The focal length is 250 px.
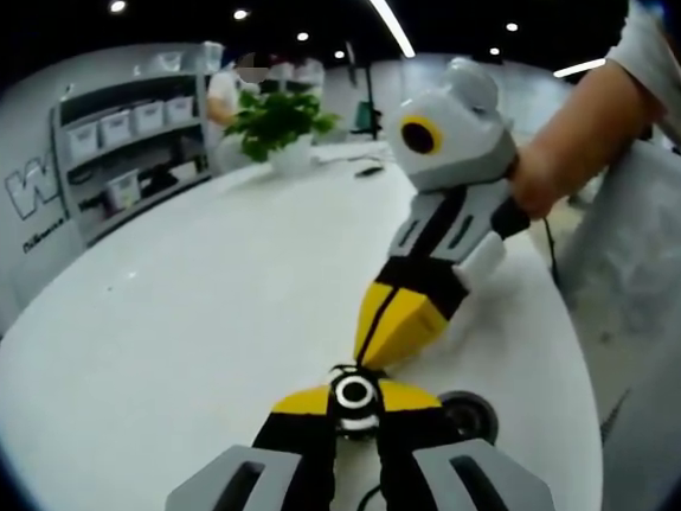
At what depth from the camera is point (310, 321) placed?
193 millimetres

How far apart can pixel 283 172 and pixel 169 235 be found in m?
0.431

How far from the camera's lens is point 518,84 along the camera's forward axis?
3.113 metres

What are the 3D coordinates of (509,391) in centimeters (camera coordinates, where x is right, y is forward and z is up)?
(10.4, 11.2, -8.3)

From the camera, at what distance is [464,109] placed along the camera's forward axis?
110 millimetres

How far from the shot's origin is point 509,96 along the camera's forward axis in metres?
3.326

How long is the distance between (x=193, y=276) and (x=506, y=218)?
12.76 inches

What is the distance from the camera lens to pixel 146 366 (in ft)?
0.508

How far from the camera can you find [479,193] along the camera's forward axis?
13.1cm

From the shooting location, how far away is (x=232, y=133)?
2.154 feet

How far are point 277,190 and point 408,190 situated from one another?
32.5 centimetres

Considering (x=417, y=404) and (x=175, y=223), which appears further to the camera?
(x=175, y=223)

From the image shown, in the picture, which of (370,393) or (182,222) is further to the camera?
(182,222)

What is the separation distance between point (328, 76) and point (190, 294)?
5763mm

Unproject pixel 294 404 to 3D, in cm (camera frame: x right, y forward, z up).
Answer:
(-1.9, 8.6, -5.9)

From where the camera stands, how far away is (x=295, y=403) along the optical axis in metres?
0.087

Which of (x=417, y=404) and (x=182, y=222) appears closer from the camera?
(x=417, y=404)
